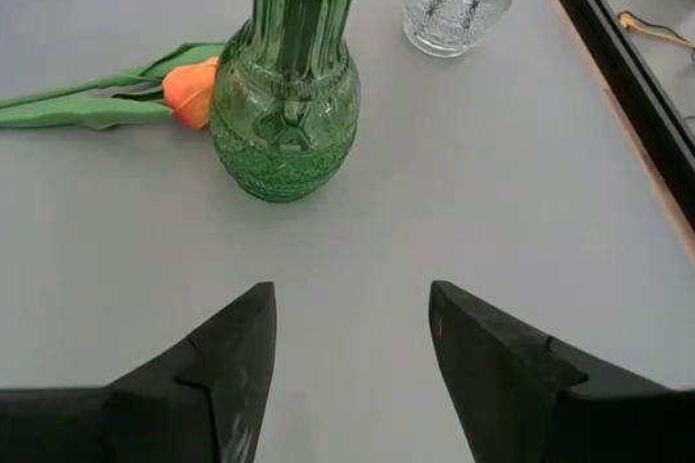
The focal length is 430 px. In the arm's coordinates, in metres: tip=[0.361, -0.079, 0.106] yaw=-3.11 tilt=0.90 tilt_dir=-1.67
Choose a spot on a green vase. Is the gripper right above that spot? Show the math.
Green vase: at (285, 110)
Spot straight below the gripper: (300, 378)
Gap right in the image ≈ -0.019 m
Gap up in the image ≈ 0.093 m
Image right, in the arm's axes = (cos(yaw), sin(yaw)) = (cos(-3.11), sin(-3.11)) = (-1.000, -0.032)
Image up, in the arm's axes = (-sin(yaw), cos(yaw)) = (0.032, -1.000)
Move = gap right · image right + gap up · image up = -0.019 · (-1.000, -0.032) + 0.093 · (0.032, -1.000) = (0.022, -0.092) m
Target = tip + move = (0.361, -0.079) + (0.022, -0.092) = (0.383, -0.171) m
Length of the move = √(0.022² + (-0.092)²) = 0.095 m
Lined up (within 0.02 m)? 0.095 ≥ 0.02, so no
